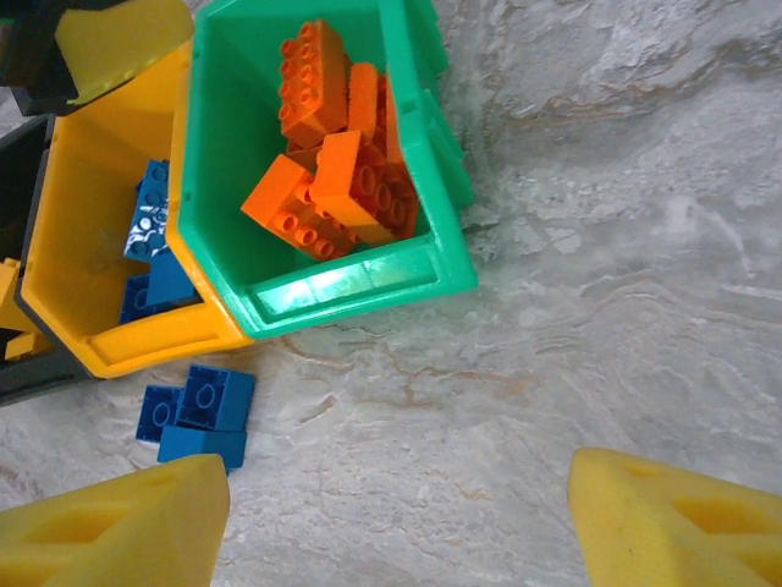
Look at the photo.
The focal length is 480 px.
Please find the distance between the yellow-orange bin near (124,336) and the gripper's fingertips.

9.2 inches

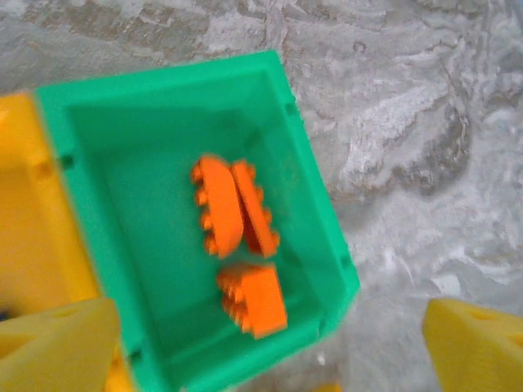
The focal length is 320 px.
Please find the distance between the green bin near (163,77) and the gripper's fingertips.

4.8 inches

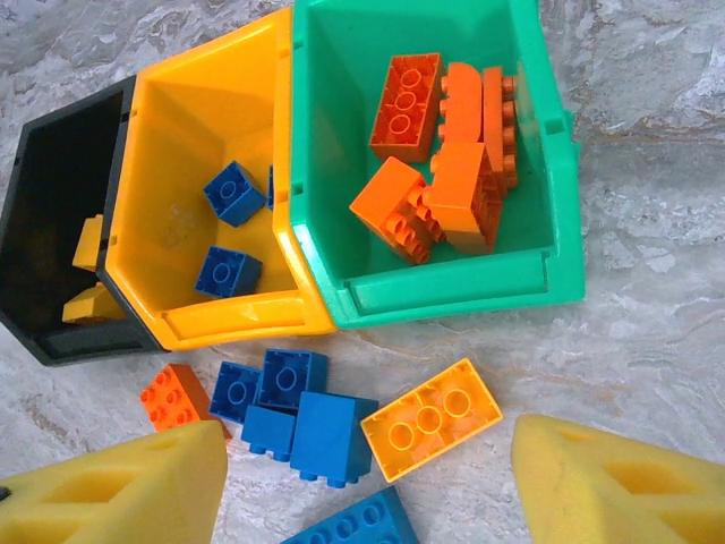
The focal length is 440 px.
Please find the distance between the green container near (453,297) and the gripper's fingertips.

4.9 inches

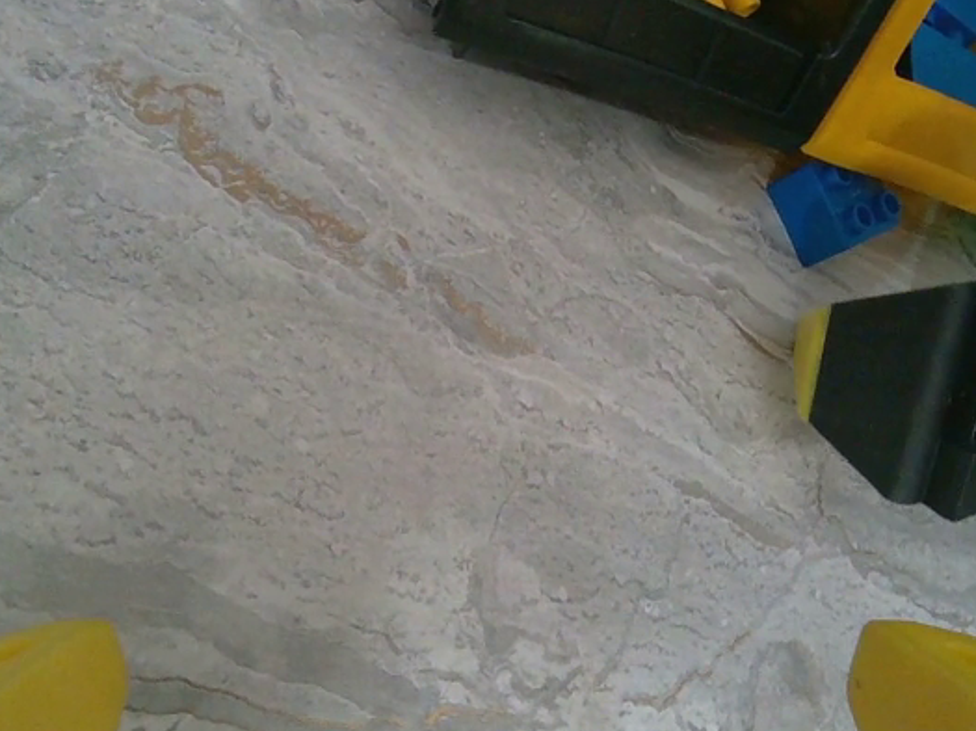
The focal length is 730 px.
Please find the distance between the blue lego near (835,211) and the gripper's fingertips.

8.2 inches

